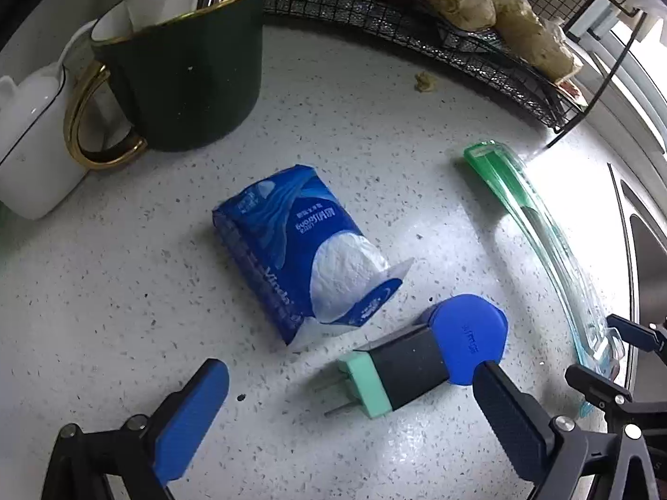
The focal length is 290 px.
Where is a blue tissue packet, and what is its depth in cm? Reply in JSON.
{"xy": [300, 252], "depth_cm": 11.1}
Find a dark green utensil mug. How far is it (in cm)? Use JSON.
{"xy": [183, 77], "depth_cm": 8.8}
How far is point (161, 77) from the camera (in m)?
0.081
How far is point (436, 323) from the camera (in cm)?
12.7
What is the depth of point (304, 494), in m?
0.114
